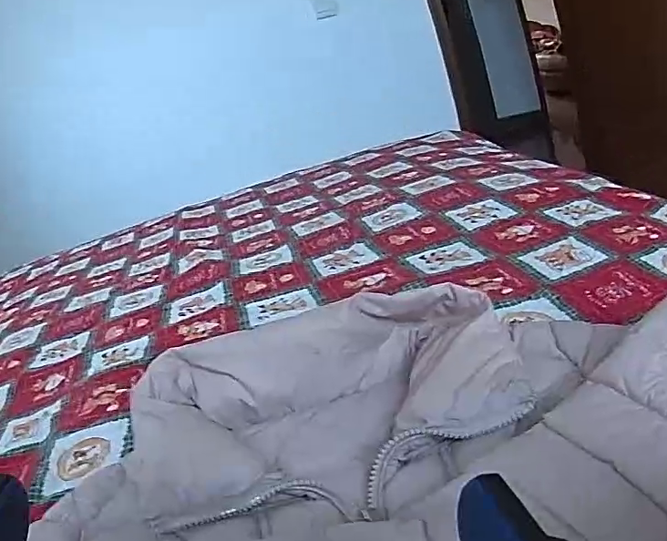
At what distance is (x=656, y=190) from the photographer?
7.317 feet

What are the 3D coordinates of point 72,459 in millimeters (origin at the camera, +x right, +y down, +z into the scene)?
(-216, 158, 414)

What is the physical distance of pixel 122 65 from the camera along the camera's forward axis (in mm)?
1919

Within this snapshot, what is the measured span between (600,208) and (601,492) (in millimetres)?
487

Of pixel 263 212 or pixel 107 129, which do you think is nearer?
pixel 263 212

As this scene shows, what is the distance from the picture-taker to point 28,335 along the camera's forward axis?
730 millimetres

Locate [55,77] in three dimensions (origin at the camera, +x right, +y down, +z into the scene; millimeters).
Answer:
(-1022, -761, 1857)

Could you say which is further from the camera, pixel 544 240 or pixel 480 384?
pixel 544 240

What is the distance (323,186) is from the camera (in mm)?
1126

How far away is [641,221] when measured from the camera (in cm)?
57.7

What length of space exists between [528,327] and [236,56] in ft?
6.252

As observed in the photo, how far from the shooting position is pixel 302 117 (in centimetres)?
215.6

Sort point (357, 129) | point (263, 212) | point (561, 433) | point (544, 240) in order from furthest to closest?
1. point (357, 129)
2. point (263, 212)
3. point (544, 240)
4. point (561, 433)

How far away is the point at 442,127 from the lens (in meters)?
2.299

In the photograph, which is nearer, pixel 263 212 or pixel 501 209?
pixel 501 209

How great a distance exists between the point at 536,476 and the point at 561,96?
4.543 meters

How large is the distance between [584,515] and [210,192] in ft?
6.698

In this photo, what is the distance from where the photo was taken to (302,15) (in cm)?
203.3

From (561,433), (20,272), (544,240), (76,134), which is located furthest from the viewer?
(76,134)

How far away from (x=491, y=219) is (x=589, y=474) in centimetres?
48.2

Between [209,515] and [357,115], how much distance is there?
2.067m

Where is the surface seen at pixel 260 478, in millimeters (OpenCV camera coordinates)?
(-40, 119, 305)

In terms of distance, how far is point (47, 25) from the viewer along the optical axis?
1789 millimetres
